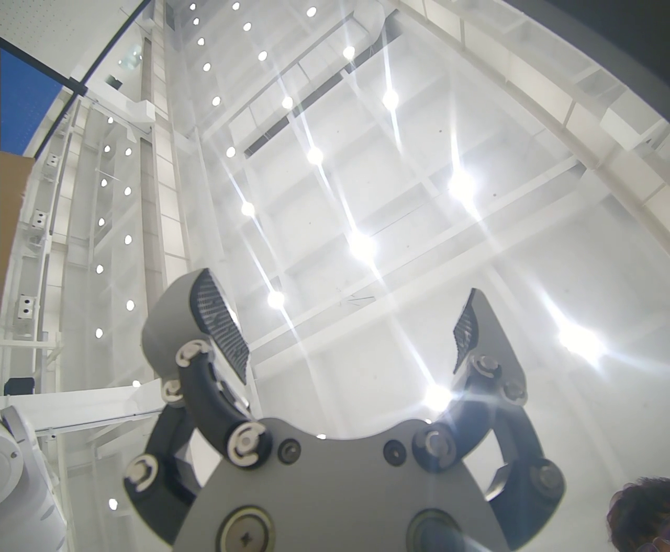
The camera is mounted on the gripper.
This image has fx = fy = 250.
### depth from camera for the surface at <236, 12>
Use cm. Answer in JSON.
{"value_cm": 858.2}

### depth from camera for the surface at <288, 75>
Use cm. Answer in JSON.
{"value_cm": 798.6}

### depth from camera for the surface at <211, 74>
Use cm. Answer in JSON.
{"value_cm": 895.5}

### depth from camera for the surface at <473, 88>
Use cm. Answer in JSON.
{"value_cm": 587.7}

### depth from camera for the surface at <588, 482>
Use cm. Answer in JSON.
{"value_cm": 430.3}

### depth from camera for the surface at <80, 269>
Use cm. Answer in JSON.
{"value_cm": 819.1}

